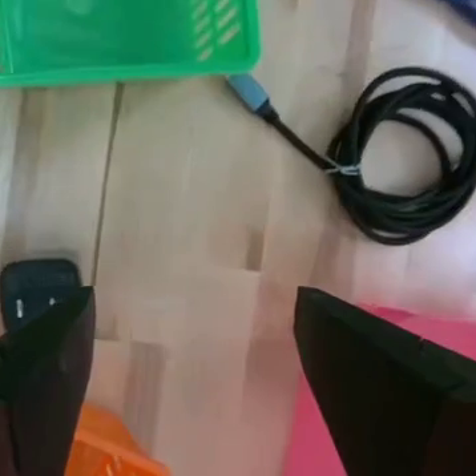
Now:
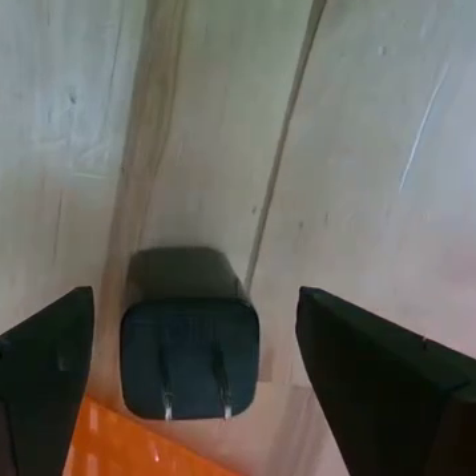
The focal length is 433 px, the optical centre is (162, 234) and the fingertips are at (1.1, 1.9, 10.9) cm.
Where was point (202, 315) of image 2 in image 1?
[46, 271]
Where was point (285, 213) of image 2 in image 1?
[112, 227]
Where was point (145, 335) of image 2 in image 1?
[14, 283]
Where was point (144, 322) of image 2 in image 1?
[12, 276]
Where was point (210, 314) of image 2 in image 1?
[51, 270]
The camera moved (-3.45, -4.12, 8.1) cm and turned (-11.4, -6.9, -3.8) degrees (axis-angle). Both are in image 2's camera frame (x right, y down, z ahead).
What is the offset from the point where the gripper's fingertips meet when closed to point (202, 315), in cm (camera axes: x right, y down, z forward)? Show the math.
Same point in image 1: (46, 271)
Lens distortion: small
Without the rotation = (46, 271) rotated by (11.4, 6.9, 3.8) degrees = (101, 179)
Disparity in y = 179 - 315 = -136 px
Pixels from centre = 179 - 234 = -55 px
Depth = (focal length * move down - pixels from centre * move ahead) / disparity = (433 * (-4.12) - (-55) * 8.1) / (-136) = (-1783.96 - (-445.5)) / (-136) = -1338.46 / (-136) = 9.8 cm
Right of the camera = (x - centre x) * depth / focal length = (202 - 162) * 9.8 / 433 = 0.9 cm
Down from the camera = (y - centre y) * depth / focal length = (315 - 234) * 9.8 / 433 = 1.8 cm
From the fingertips = (right, down, depth) - fingertips = (0.9, 1.8, 9.8) - (1.1, 1.9, 10.9) = (-0.2, -0.1, -1.1) cm
Between the fingers? yes
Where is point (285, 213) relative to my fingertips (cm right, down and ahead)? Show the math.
Same point in image 1: (112, 227)
Lens distortion: small
Without the rotation = (112, 227) rotated by (11.4, 6.9, 3.8) degrees = (167, 138)
Disparity in x = 167 - 285 = -118 px
Pixels from centre = 167 - 162 = 5 px
Depth = (focal length * move right - pixels from centre * move ahead) / disparity = (433 * (-3.45) - 5 * 8.1) / (-118) = (-1493.85 - 40.5) / (-118) = -1534.35 / (-118) = 13.0 cm
Right of the camera = (x - centre x) * depth / focal length = (285 - 162) * 13.0 / 433 = 3.7 cm
Down from the camera = (y - centre y) * depth / focal length = (213 - 234) * 13.0 / 433 = -0.6 cm
From the fingertips = (right, down, depth) - fingertips = (3.7, -0.6, 13.0) - (1.1, 1.9, 10.9) = (2.6, -2.5, 2.1) cm
Between the fingers? no
